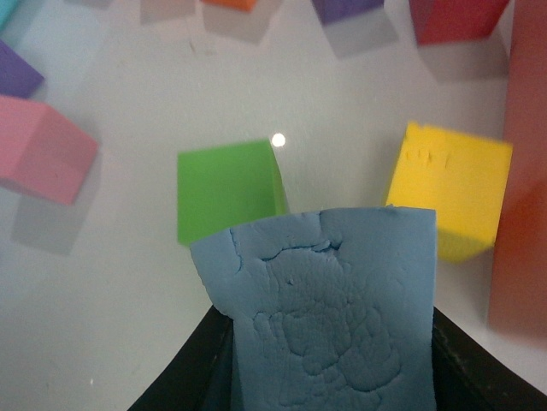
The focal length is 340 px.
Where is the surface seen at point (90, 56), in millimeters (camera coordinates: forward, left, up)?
(343, 187, 155)

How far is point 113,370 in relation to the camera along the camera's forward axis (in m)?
0.24

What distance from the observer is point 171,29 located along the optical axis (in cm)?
33.9

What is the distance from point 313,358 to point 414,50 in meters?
0.30

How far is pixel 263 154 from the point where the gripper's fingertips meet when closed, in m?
0.12

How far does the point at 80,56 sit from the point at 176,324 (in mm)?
289

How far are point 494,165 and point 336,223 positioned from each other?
0.15m

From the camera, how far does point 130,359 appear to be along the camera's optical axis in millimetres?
246

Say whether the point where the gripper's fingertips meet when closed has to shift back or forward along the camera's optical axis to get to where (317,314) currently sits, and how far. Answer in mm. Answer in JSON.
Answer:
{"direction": "back", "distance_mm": 21}

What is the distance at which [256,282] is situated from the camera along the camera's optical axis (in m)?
0.08

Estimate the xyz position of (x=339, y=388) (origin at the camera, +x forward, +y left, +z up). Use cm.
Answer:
(7.6, -1.5, -4.0)

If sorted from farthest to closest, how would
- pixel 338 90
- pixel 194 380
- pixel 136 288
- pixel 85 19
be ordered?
pixel 85 19
pixel 338 90
pixel 136 288
pixel 194 380

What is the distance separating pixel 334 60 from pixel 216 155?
0.16 m

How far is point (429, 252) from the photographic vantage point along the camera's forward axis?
0.253 ft

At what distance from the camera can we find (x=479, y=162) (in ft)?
0.61

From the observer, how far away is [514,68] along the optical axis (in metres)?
0.26

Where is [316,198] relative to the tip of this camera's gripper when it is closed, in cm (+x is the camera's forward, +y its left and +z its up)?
(16.4, -2.5, 3.1)

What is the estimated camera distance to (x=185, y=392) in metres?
0.06

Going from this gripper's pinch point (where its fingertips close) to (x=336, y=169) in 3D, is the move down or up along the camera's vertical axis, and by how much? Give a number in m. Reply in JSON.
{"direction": "up", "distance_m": 0.054}

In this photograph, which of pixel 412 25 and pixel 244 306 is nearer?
pixel 244 306

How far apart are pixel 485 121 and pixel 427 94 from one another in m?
0.05

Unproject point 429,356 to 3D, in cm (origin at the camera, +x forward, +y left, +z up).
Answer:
(7.4, -3.4, -3.2)

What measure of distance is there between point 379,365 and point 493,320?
185 millimetres

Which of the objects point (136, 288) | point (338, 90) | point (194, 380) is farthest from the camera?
point (338, 90)

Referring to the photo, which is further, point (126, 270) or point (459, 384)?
point (126, 270)

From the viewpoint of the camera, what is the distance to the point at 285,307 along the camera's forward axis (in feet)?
0.27

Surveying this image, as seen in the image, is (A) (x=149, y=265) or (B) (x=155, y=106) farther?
(B) (x=155, y=106)
